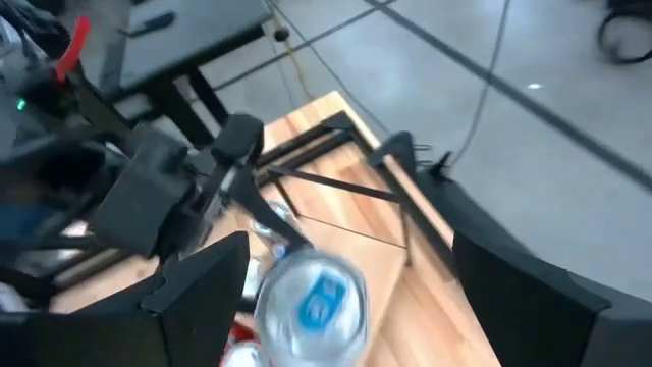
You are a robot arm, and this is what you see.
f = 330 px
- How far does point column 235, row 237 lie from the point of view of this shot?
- In this image, the depth of point column 235, row 237 is roughly 9.9 centimeters.
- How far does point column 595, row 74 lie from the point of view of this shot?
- In this image, the depth of point column 595, row 74 is roughly 168.7 centimeters.
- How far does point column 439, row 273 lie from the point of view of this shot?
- In this image, the depth of point column 439, row 273 is roughly 50.0 centimeters.
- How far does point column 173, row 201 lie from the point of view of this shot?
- In this image, the depth of point column 173, row 201 is roughly 21.4 centimeters.
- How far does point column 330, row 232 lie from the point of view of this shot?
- In this image, the depth of point column 330, row 232 is roughly 54.5 centimeters.
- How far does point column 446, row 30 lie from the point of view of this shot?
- In this image, the depth of point column 446, row 30 is roughly 227.1 centimeters.
